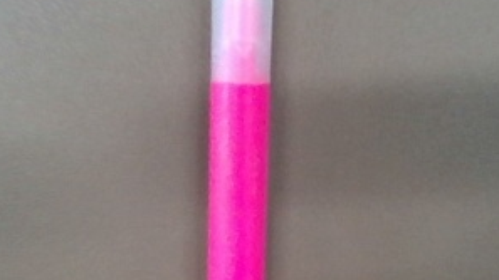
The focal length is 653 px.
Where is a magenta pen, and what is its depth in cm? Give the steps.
Position in the image: (239, 176)
Opposite edges: (208, 181), (267, 182)
Apparent span = √((267 - 208)² + (182 - 181)²) = 59 px
Actual span ≈ 1.5 cm
Depth = focal length × actual span / apparent span = 653 × 1.5 / 59 = 16.6 cm
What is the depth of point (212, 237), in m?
0.175
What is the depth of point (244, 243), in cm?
17.2
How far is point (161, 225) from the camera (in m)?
0.183
